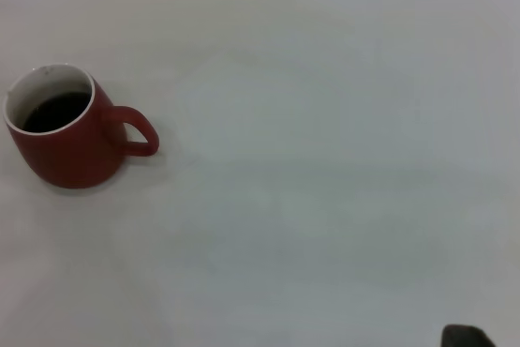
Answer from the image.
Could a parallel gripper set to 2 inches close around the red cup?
No

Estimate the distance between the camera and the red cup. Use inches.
20.8

